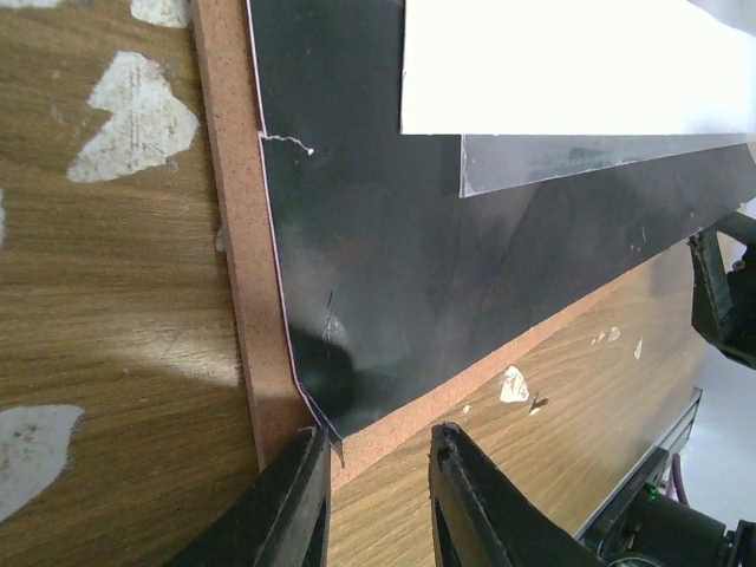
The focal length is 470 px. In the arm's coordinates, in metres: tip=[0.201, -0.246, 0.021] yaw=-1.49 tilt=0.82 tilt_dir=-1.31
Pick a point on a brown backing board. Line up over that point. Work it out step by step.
Brown backing board: at (221, 24)
Where the gripper would land: (344, 433)
Offset right in the image ≈ -0.020 m
Offset up in the image ≈ 0.078 m
Image right, in the arm's axes = (cos(yaw), sin(yaw)) = (cos(-1.49), sin(-1.49)) = (0.081, -0.997)
Image up, in the arm's axes = (-sin(yaw), cos(yaw)) = (0.997, 0.081)
Move = offset right × image right + offset up × image up = -0.020 × (0.081, -0.997) + 0.078 × (0.997, 0.081) = (0.076, 0.026) m
New position = tip + move = (0.201, -0.246) + (0.076, 0.026) = (0.277, -0.220) m
Length of the move = √(0.076² + 0.026²) = 0.080 m
Lined up before the move (within 0.02 m)? 0.080 ≥ 0.02, so no
